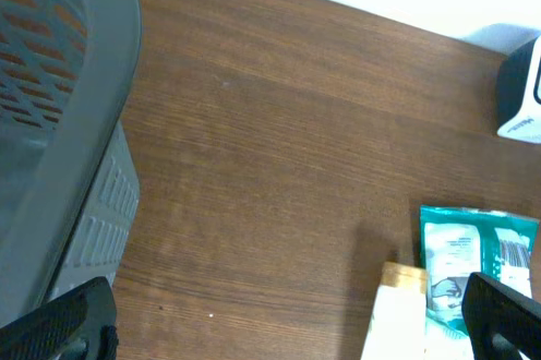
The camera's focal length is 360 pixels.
the grey basket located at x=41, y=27 in-plane gripper correction - Left: 146 mm; up: 57 mm
gap fingertips the printed barcode - 408 mm
the light-green pouch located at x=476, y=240 distance from fingertips - 388 mm
axial distance tip to the grey basket - 149 mm
